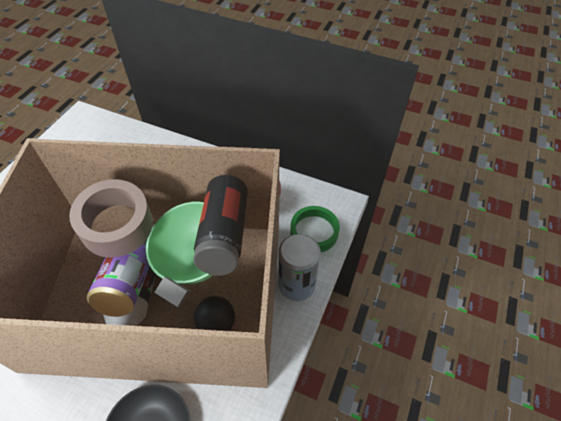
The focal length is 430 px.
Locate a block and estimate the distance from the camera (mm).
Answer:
[172,292], 618 mm

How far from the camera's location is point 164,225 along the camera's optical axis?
0.706m

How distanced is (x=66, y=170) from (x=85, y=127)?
0.324 m

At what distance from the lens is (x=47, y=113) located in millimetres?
2314

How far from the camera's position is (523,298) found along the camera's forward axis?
1.698 m

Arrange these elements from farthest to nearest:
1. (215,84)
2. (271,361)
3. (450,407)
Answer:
(450,407) > (215,84) > (271,361)

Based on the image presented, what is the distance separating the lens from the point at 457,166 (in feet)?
6.908

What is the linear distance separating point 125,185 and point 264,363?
330 millimetres

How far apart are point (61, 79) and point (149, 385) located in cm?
235.4

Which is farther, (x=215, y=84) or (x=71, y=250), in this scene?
(x=215, y=84)

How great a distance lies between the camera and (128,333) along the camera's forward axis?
1.663 ft

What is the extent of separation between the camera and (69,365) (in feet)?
2.081

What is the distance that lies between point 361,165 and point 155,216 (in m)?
0.547

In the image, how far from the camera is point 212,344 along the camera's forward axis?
522 millimetres

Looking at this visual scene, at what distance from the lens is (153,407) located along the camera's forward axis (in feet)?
2.142

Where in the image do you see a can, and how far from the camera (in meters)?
[119, 283], 0.608 meters

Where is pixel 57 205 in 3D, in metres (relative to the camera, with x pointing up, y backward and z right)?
(0.009, -0.771, -0.397)

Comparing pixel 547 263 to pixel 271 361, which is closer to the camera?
pixel 271 361

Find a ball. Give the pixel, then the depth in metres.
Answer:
(214,314), 0.673 metres

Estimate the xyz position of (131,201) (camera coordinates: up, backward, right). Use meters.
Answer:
(0.014, -0.666, -0.229)
